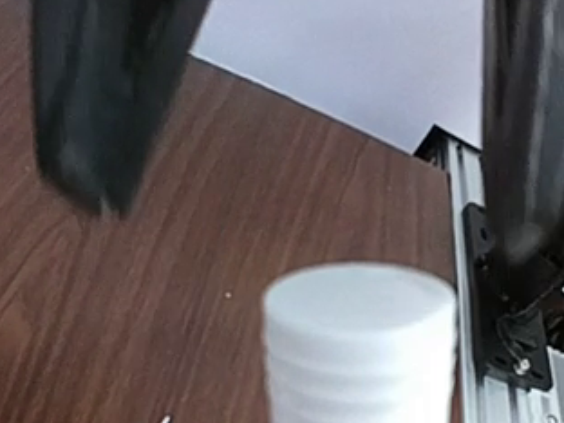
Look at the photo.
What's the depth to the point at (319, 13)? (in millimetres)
587mm

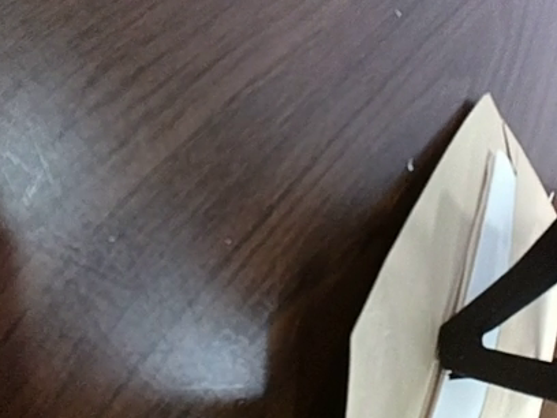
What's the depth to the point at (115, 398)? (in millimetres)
77mm

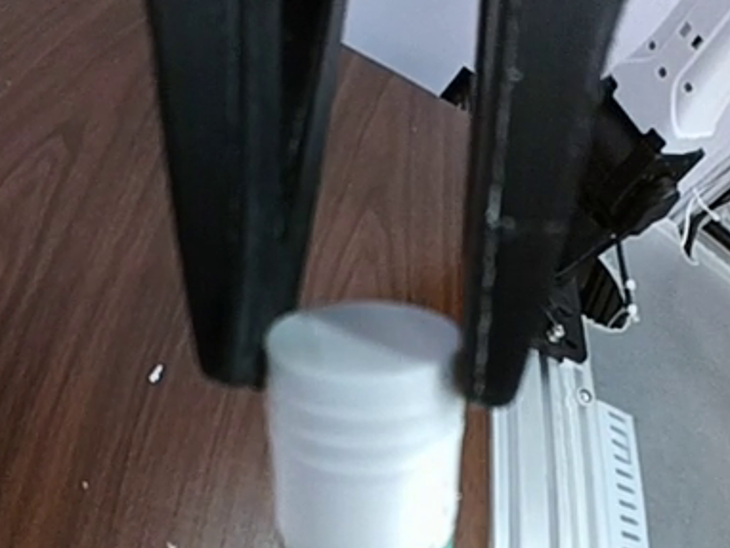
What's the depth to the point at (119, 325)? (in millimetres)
273mm

